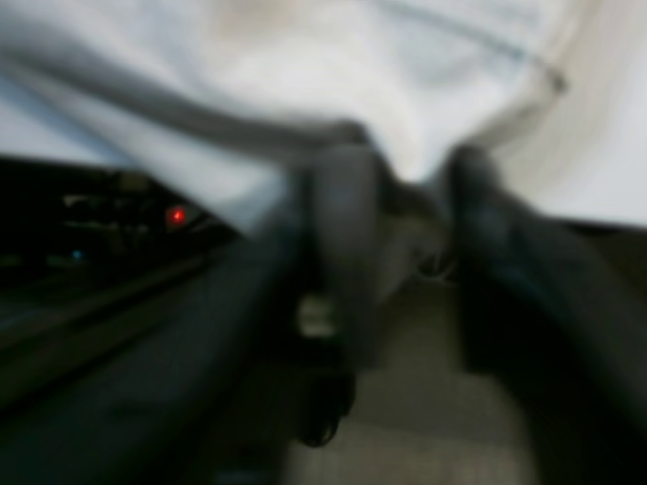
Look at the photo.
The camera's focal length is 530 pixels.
Q: Depth of the point at (341, 119) from the viewer?
A: about 11.4 centimeters
Q: Depth reading at the point at (271, 79)?
A: about 11.9 centimeters
Q: In three-dimensional space, how far apart are the point at (341, 119) and the point at (427, 406)?
A: about 88.4 centimeters
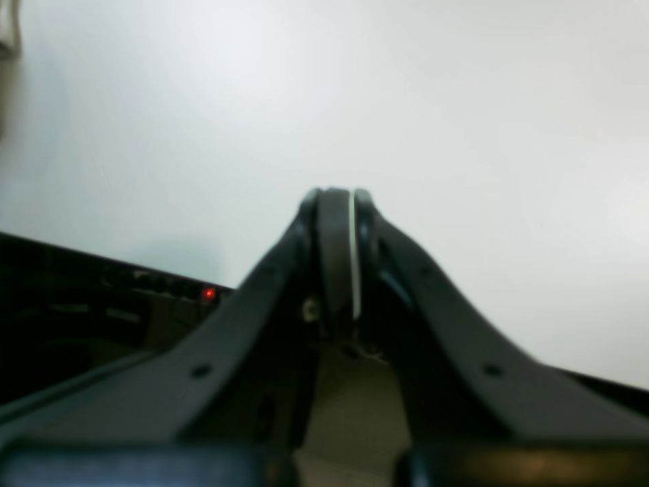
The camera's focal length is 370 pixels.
Q: Depth of the point at (261, 182) from the viewer?
A: about 20.2 centimeters
Q: Depth reading at the point at (537, 116)?
A: about 17.9 centimeters
Q: In three-dimensional space, how far apart are the point at (366, 122) and the point at (167, 120)?
A: about 11.0 centimeters
